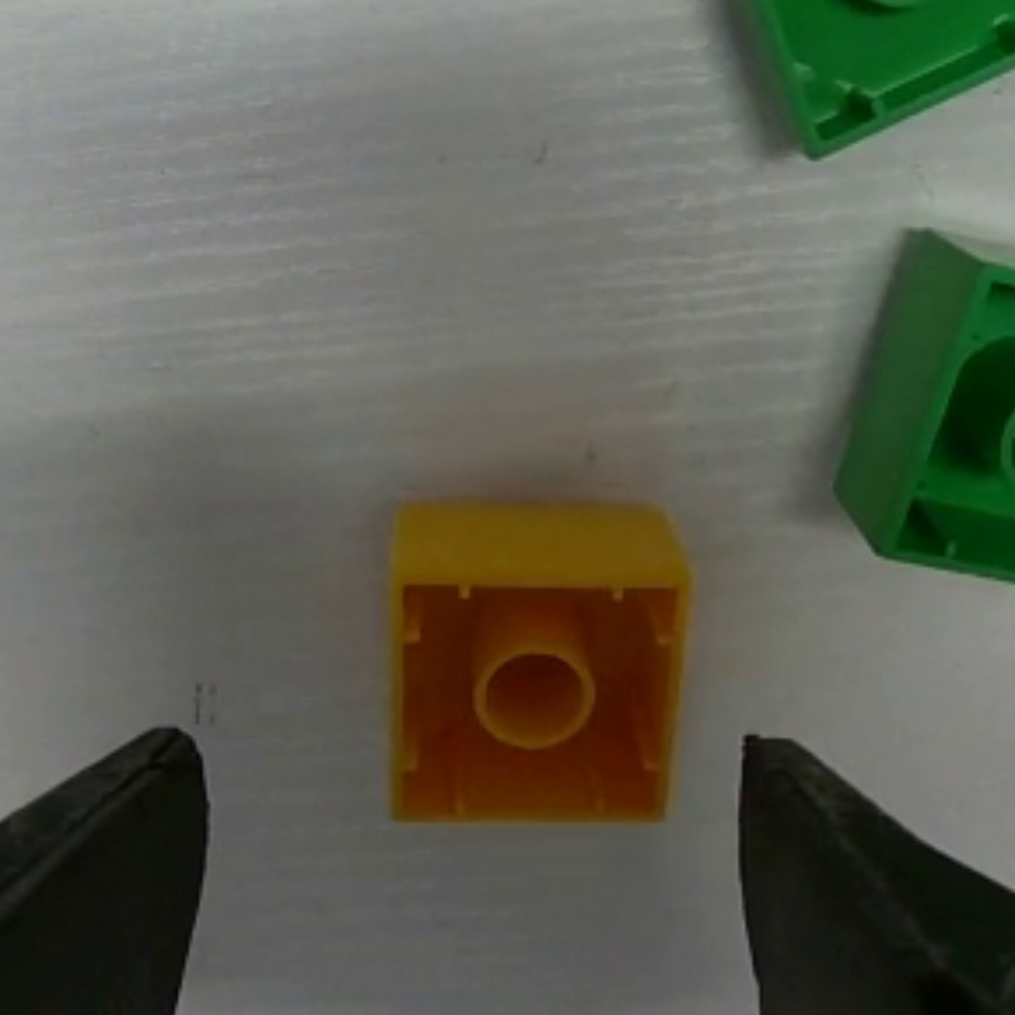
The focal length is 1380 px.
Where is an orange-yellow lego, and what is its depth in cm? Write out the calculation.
Position in the image: (537, 614)
Endpoints: (540, 505), (540, 820)
Size in the image = 820 − 505 = 315 px
True size ≈ 3.6 cm
Distance from the camera = focal length × true size ÷ size in the image = 1380 × 3.6 ÷ 315 = 15.8 cm
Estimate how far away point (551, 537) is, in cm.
15.3
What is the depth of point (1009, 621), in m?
0.175
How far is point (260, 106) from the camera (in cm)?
14.2
